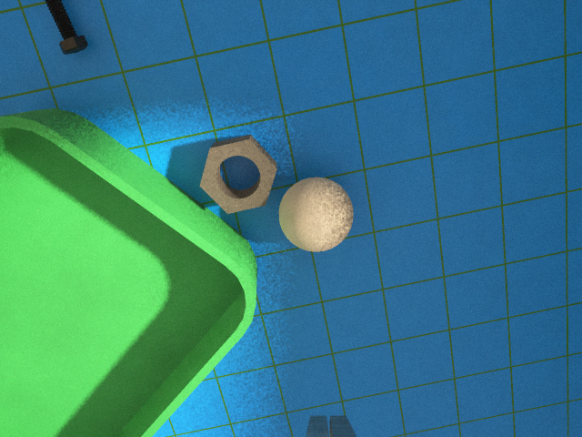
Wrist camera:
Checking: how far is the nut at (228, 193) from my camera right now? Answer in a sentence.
In this image, the depth of the nut at (228, 193) is roughly 259 millimetres.
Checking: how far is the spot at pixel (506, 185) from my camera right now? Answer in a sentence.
In this image, the depth of the spot at pixel (506, 185) is roughly 282 millimetres.
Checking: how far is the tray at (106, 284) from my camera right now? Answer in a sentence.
In this image, the depth of the tray at (106, 284) is roughly 286 millimetres.
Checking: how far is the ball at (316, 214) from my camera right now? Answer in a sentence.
In this image, the depth of the ball at (316, 214) is roughly 237 millimetres.
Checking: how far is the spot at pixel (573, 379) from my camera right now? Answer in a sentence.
In this image, the depth of the spot at pixel (573, 379) is roughly 331 millimetres.
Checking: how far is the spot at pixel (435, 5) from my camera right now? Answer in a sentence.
In this image, the depth of the spot at pixel (435, 5) is roughly 248 millimetres.
